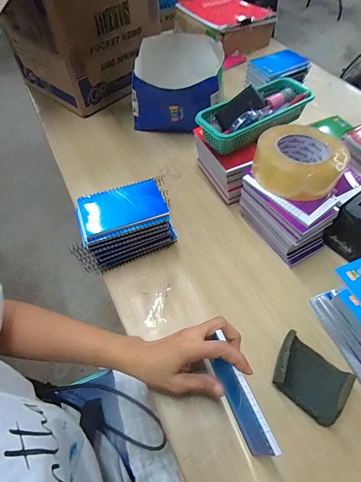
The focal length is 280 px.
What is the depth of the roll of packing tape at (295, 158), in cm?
43.5
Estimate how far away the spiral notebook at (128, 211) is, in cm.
43.6
